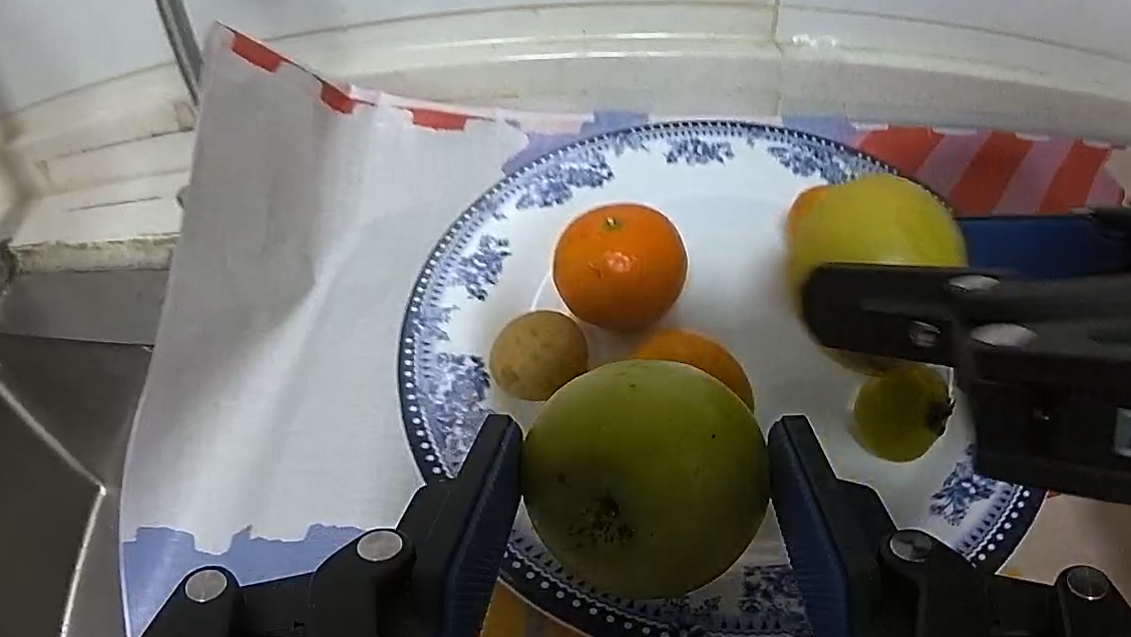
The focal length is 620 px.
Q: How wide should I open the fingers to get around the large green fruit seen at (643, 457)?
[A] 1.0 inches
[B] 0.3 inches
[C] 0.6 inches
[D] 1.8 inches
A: [D]
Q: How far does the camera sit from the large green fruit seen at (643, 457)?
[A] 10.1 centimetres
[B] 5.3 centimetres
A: [A]
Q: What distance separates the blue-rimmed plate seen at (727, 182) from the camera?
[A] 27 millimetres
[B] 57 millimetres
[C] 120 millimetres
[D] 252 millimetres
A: [D]
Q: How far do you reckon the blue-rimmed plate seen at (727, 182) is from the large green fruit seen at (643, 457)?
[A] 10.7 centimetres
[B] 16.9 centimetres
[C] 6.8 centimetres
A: [B]
